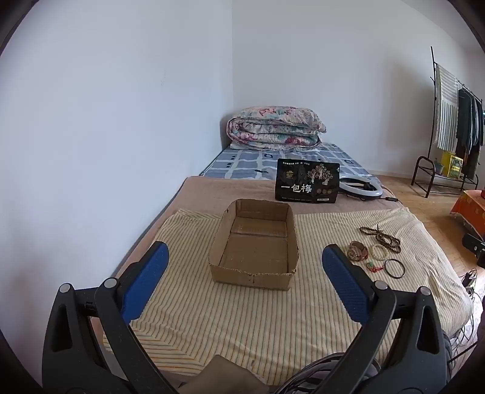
Query: Which way must the black snack bag at [302, 181] move to reach the striped cloth at [192, 319], left or right?
Result: left
Query: Which way, up or down in the image, would the striped cloth at [192, 319] have to slide to end up at the black snack bag at [302, 181]?
Result: up
Query: Is the black snack bag at [302, 181] narrow enough to fit between fingers that open to 19 centimeters?
Result: yes
